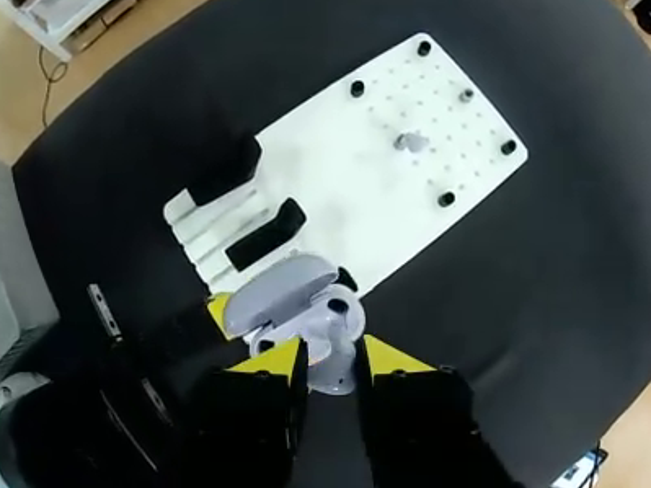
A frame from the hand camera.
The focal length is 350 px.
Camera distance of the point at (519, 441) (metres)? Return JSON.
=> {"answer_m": 0.266}
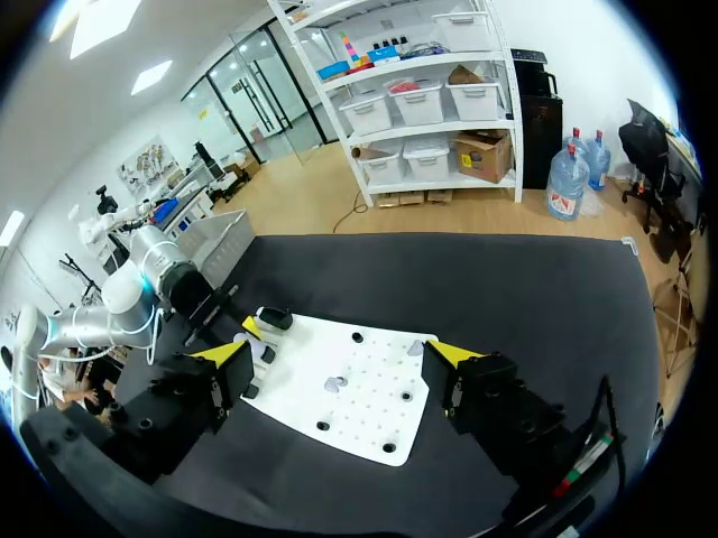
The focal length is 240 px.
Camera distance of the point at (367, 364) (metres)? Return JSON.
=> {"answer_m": 0.264}
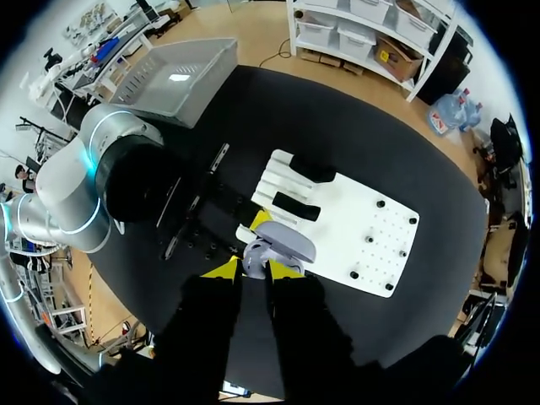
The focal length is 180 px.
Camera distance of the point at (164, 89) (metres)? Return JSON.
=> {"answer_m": 0.382}
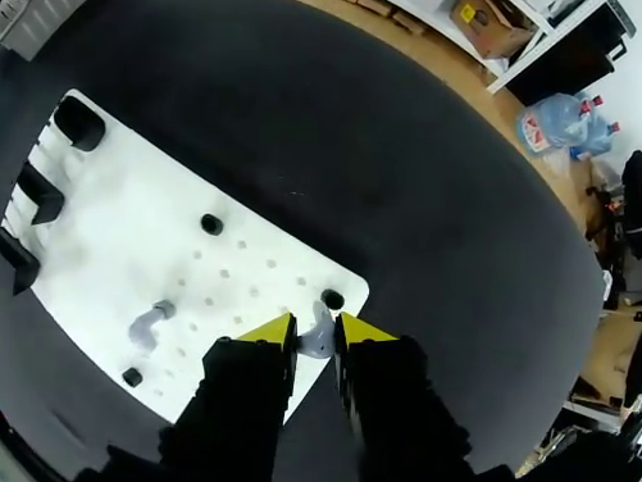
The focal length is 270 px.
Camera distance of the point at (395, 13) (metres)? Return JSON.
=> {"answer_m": 1.018}
